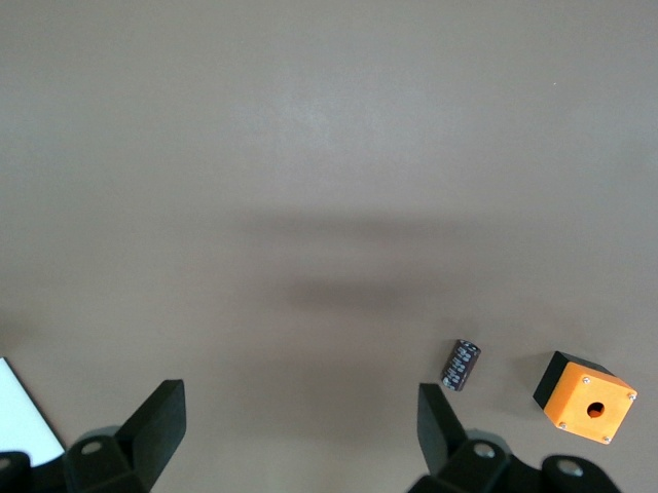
Going straight from the orange box at x=586, y=397 to the small dark cylinder at x=464, y=365 covers fifteen centimetres.
The real width of the small dark cylinder is roughly three centimetres.
The distance between the camera and the small dark cylinder comes out to fifty-one centimetres.
Measured end to end, the small dark cylinder is approximately seven centimetres.
The camera is separated from the orange box by forty-eight centimetres.
